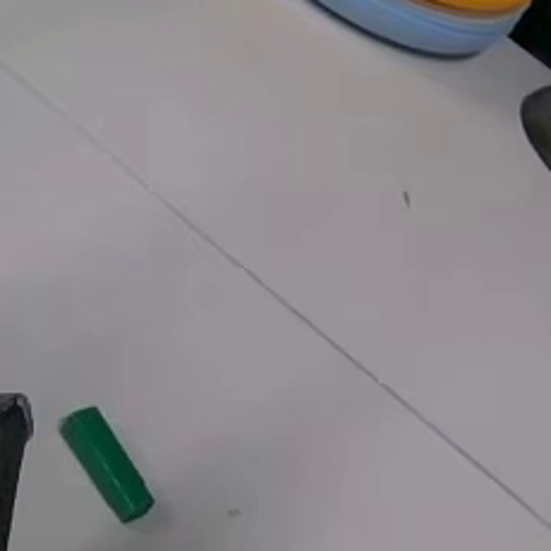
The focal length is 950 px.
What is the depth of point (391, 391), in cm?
35.9
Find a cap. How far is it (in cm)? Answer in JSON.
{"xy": [109, 463], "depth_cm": 25.8}
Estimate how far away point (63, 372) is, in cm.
28.7
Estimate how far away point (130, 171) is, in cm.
37.9
